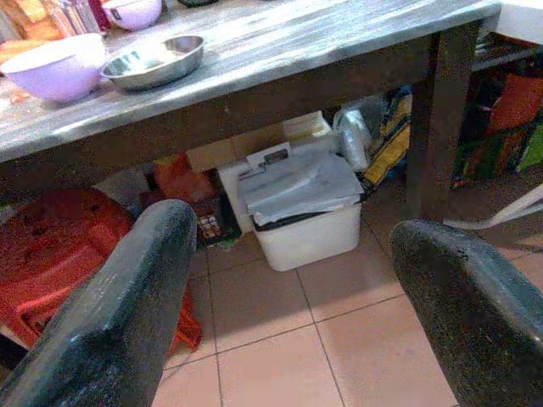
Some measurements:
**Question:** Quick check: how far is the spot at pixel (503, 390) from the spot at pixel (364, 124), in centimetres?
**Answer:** 110.7 centimetres

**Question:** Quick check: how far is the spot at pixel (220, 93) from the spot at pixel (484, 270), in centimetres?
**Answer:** 41.1 centimetres

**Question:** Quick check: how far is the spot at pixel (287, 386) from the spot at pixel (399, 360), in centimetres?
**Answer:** 27.5 centimetres

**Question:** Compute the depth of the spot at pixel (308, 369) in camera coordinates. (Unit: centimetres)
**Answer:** 84.6 centimetres

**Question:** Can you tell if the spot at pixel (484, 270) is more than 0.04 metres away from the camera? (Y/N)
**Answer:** Y

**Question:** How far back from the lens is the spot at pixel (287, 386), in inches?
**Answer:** 32.5 inches

